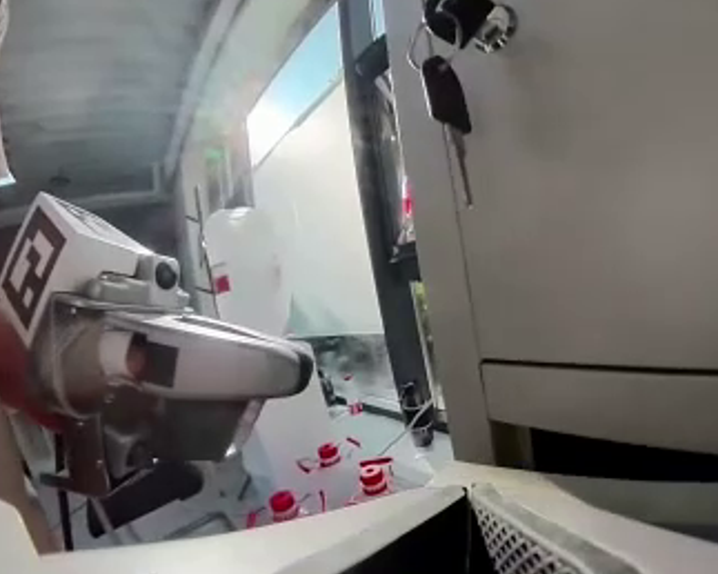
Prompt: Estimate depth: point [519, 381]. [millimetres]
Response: about 131 mm

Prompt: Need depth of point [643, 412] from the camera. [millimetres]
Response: about 86 mm

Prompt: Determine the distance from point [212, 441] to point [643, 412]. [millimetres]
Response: about 214 mm

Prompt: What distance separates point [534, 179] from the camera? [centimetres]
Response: about 11.4 cm

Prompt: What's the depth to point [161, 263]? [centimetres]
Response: about 21.3 cm

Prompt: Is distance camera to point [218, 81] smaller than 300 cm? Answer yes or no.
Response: yes

